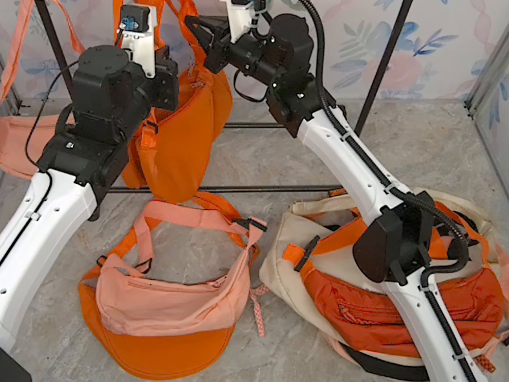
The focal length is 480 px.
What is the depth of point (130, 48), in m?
0.613
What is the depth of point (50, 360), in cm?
84.3
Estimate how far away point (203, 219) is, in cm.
100.2
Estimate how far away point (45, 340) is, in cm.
86.4
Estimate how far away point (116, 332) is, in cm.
81.1
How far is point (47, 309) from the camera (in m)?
0.900
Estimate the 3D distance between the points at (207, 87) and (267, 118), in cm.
28.1
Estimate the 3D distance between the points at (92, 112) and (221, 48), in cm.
28.1
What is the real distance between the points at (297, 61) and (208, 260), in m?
0.453
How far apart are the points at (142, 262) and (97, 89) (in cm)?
50.5
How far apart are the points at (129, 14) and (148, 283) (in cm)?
50.5
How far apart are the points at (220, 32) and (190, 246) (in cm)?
44.2
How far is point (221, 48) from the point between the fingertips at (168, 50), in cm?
8.4
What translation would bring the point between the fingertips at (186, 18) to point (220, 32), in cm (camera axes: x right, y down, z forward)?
5.7, 3.7, -5.1
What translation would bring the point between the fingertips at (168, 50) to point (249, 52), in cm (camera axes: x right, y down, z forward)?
12.7, -0.4, 3.5
